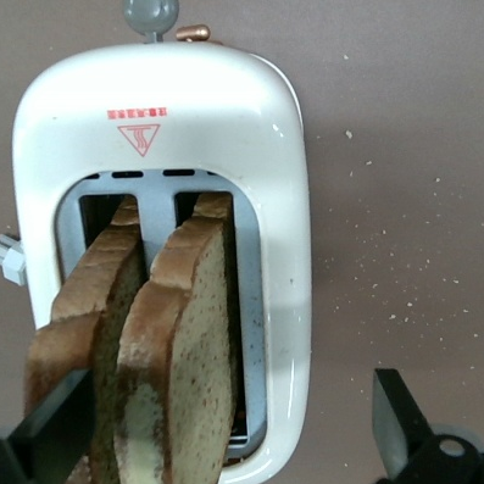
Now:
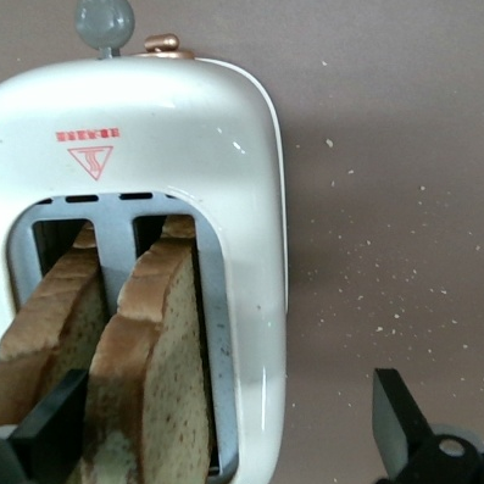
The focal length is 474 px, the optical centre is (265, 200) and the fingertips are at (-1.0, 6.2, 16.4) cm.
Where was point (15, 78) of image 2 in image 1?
[69, 59]
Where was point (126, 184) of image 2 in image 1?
[170, 161]
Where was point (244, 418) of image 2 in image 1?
[273, 390]
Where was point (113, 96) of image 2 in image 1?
[161, 78]
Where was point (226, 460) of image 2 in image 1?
[254, 427]
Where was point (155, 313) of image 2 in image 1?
[185, 282]
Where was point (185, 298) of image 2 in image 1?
[214, 272]
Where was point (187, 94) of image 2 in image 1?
[229, 77]
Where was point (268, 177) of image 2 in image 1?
[302, 159]
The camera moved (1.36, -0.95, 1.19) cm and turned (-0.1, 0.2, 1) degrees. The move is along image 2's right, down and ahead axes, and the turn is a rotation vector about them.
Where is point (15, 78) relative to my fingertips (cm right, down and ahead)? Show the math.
Match in image 1: (69, 59)
Lens distortion: small
With the camera's turn undone = (69, 59) rotated by (0.1, -0.2, -1) degrees = (65, 61)
Shift in x = 65 - 15 = 50 px
Pixels from centre = 65 - 265 = -200 px
Depth = (focal length * move right - pixels from centre * move ahead) / shift = (474 * 1.36 - (-200) * 1.19) / 50 = (644.64 - (-238)) / 50 = 882.64 / 50 = 17.7 cm
Right of the camera = (x - centre x) * depth / focal length = (15 - 265) * 17.7 / 474 = -9.3 cm
Down from the camera = (y - centre y) * depth / focal length = (78 - 200) * 17.7 / 474 = -4.6 cm
From the fingertips = (right, down, depth) - fingertips = (-9.3, -4.6, 17.7) - (-1.0, 6.2, 16.4) = (-8.3, -10.8, 1.3) cm
Between the fingers? no
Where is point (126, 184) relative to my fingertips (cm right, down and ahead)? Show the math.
Match in image 1: (170, 161)
Lens distortion: small
With the camera's turn undone = (170, 161) rotated by (0.1, -0.2, -1) degrees = (168, 162)
Shift in x = 168 - 126 = 42 px
Pixels from centre = 168 - 265 = -97 px
Depth = (focal length * move right - pixels from centre * move ahead) / shift = (474 * 1.36 - (-97) * 1.19) / 42 = (644.64 - (-115.43)) / 42 = 760.07 / 42 = 18.1 cm
Right of the camera = (x - centre x) * depth / focal length = (126 - 265) * 18.1 / 474 = -5.3 cm
Down from the camera = (y - centre y) * depth / focal length = (184 - 200) * 18.1 / 474 = -0.6 cm
From the fingertips = (right, down, depth) - fingertips = (-5.3, -0.6, 18.1) - (-1.0, 6.2, 16.4) = (-4.3, -6.8, 1.7) cm
Between the fingers? no
